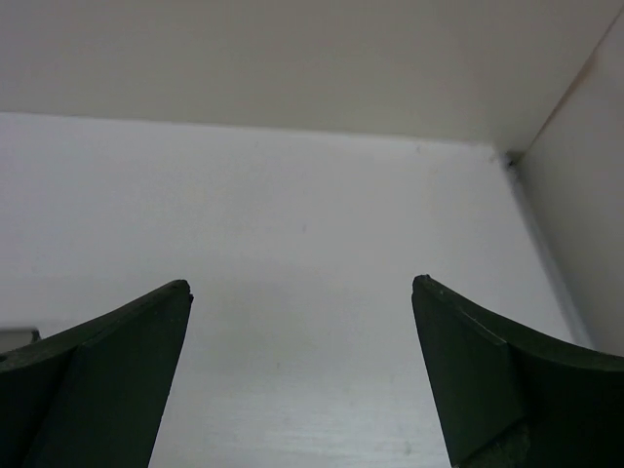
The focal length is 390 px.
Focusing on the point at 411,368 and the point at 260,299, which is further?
the point at 260,299

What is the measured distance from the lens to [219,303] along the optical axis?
1.205ft

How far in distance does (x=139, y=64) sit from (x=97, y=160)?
126mm

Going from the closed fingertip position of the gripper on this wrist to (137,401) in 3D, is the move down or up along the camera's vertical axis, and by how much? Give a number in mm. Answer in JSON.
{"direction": "down", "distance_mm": 27}

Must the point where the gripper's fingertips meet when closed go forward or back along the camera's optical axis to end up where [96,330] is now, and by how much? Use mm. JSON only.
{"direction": "back", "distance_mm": 54}

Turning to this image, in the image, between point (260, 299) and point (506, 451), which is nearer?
point (506, 451)

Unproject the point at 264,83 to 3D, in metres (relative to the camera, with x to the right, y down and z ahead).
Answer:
(-0.059, -0.185, 0.463)

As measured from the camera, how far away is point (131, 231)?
1.344 feet

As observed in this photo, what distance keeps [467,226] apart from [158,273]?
349 mm

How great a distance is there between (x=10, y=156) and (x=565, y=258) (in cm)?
68.5

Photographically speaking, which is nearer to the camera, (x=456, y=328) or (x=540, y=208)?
(x=456, y=328)

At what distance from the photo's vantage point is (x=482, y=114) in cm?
50.0

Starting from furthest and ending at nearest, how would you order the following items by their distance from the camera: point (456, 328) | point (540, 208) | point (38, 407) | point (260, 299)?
point (540, 208) → point (260, 299) → point (456, 328) → point (38, 407)

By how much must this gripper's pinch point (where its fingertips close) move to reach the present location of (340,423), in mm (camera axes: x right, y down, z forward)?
(27, 133, 162)

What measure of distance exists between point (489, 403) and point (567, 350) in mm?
20

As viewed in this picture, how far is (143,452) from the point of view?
11.0cm

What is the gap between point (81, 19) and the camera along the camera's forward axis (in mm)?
402

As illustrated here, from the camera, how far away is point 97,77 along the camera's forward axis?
1.491 feet

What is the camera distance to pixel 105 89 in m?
0.467

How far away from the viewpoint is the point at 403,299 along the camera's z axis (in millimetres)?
388

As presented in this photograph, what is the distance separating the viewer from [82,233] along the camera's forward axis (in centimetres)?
40.3

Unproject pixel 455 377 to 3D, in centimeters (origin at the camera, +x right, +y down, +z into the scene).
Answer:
(3.9, 3.8, 10.4)

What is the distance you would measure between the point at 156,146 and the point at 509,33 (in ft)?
1.429

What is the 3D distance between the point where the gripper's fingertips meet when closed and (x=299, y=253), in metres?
0.262

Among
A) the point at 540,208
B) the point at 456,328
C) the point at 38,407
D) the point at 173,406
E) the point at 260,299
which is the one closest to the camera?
the point at 38,407

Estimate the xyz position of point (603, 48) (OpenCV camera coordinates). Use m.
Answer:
(0.321, -0.209, 0.424)

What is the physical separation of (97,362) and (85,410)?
0.010 metres
